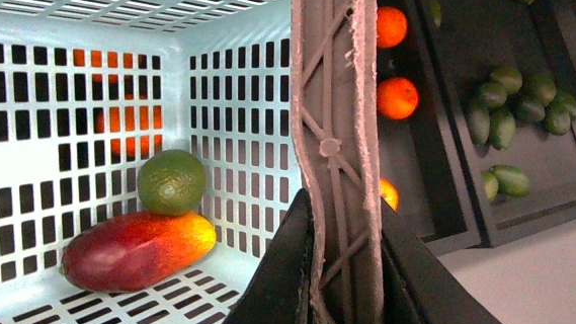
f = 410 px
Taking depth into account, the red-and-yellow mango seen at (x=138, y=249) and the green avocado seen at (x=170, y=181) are 2 in apart.
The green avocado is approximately 2 in in width.
